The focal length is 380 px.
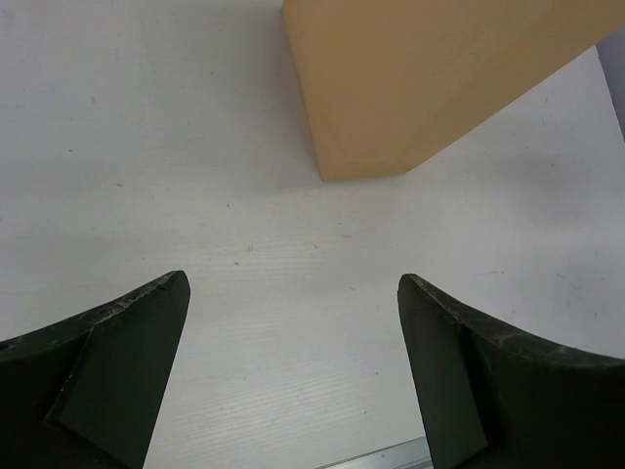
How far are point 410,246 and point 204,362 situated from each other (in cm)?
24.6

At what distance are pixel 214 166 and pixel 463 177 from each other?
306 mm

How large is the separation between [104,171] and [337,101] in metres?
0.212

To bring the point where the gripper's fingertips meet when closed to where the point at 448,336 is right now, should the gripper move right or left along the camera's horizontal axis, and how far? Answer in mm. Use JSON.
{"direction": "right", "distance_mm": 42}

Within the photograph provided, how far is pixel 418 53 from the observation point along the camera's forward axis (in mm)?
240

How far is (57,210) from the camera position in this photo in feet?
1.012

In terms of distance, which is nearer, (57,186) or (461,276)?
(57,186)

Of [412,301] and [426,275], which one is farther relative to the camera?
[426,275]

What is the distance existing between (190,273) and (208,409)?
4.55 inches

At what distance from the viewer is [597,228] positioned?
0.553 metres

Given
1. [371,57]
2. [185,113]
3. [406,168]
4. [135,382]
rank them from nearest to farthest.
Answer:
[135,382]
[371,57]
[185,113]
[406,168]

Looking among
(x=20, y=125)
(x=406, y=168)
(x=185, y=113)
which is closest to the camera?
(x=20, y=125)

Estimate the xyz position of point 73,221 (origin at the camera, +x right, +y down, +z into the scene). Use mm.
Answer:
(-189, -14, 311)

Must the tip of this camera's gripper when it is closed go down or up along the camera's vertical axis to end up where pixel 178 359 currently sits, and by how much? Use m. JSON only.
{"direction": "down", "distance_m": 0.084}

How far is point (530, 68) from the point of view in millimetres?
261

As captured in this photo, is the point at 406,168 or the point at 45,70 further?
the point at 406,168

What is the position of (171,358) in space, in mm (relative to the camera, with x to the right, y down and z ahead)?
(-47, 42, 133)

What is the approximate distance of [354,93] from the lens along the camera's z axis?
1.030ft

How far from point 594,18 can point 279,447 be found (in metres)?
0.380

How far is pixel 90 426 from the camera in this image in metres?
0.084

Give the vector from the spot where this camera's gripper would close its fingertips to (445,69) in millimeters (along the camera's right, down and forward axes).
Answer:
(94, -123, 90)

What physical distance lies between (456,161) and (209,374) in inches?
14.85

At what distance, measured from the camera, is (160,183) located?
343 mm

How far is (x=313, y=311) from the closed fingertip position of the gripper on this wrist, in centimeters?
22.7

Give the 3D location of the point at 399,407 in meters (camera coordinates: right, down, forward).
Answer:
(0.094, 0.169, 0.380)

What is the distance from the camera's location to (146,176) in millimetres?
340

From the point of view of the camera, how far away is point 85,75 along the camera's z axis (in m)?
0.339
